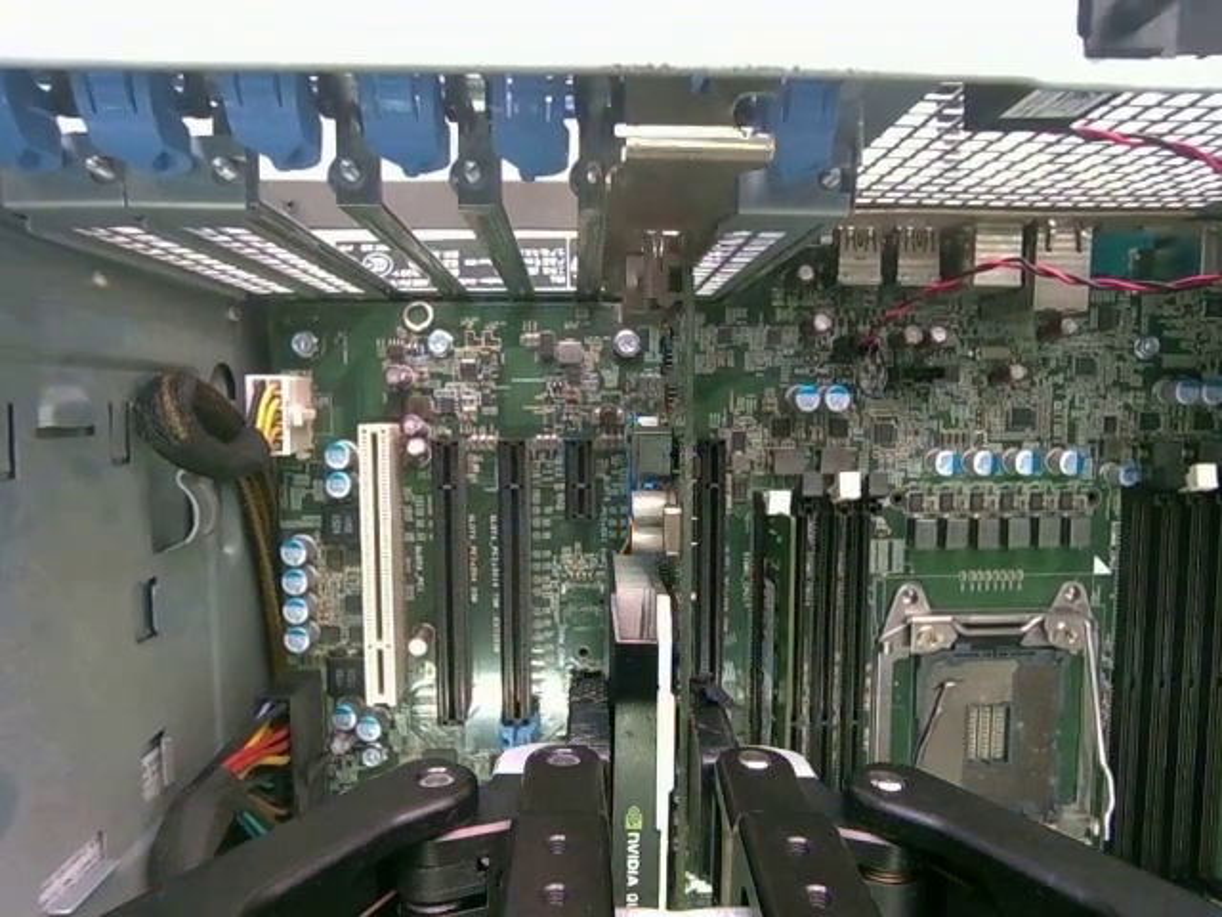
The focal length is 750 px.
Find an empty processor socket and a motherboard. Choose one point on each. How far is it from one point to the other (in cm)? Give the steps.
Empty processor socket: at (993, 717), depth ≈ 25.0 cm
Motherboard: at (841, 362), depth ≈ 24.0 cm
Gap across the image ≈ 13.0 cm
Depth gap = 25.0 - 24.0 = 1.0 cm
Distance = √(gap across the image² + depth gap²) = √(13.0² + 1.0²) = 13.0 cm
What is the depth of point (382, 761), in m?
0.243
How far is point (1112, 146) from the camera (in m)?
0.152
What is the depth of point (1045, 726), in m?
0.251
